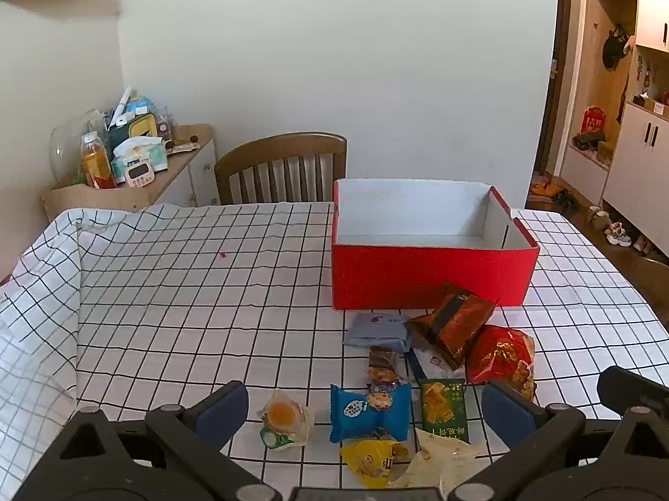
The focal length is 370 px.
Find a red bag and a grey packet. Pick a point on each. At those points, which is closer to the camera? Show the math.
Red bag: at (502, 357), depth: about 37.9 cm
Grey packet: at (377, 330), depth: about 46.5 cm
Comparison: 37.9 < 46.5
Closer: red bag
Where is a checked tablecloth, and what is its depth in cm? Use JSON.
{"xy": [170, 302], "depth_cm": 51.6}
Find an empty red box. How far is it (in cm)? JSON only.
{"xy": [429, 275], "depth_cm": 47.7}
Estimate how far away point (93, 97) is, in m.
0.834
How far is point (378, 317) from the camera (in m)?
0.484
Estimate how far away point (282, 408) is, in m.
0.351
